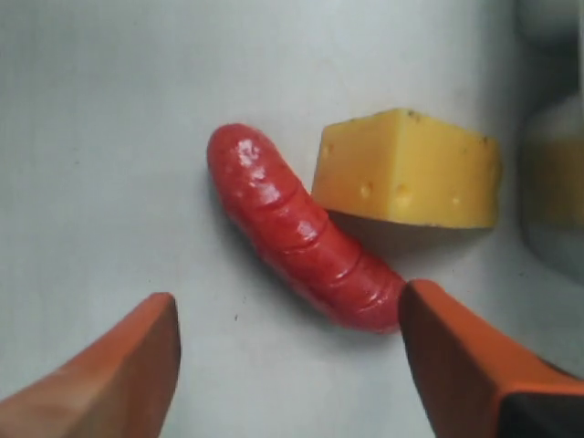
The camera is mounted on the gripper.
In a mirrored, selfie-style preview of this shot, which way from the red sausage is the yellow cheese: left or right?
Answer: left
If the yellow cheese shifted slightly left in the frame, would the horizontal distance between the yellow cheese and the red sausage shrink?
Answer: yes
